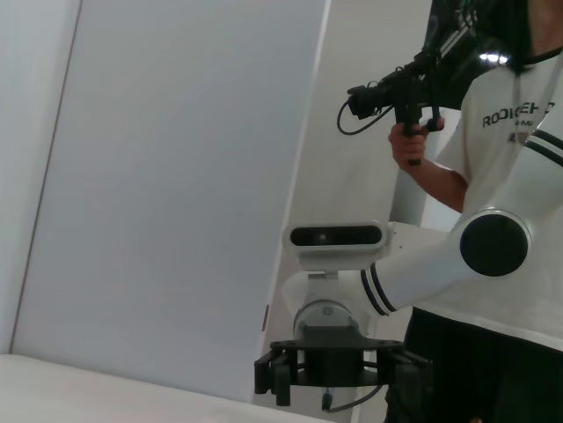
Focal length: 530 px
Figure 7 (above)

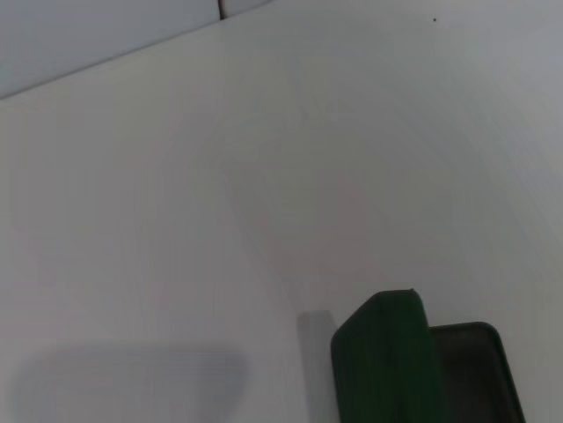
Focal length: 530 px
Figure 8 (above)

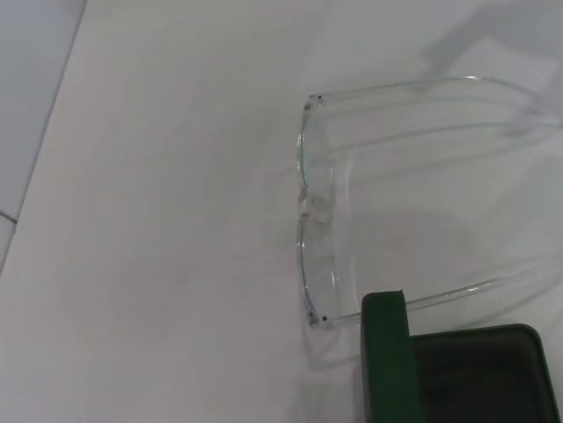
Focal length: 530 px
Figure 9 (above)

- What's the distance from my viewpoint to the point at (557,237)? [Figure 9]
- about 0.267m
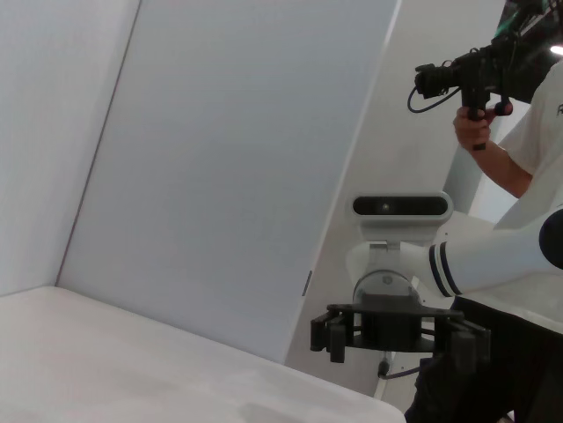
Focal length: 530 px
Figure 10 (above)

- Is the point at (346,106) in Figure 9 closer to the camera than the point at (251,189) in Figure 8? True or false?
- false
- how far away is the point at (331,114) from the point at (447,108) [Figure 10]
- about 1.349m
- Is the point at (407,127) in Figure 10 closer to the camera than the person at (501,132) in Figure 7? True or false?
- false
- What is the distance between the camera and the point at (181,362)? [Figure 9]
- about 0.315m
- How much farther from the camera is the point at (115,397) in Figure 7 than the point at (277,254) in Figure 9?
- 0.423m
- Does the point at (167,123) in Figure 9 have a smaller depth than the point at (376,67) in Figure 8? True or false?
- false
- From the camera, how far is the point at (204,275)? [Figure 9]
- about 0.339m
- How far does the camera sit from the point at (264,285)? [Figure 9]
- about 0.319m
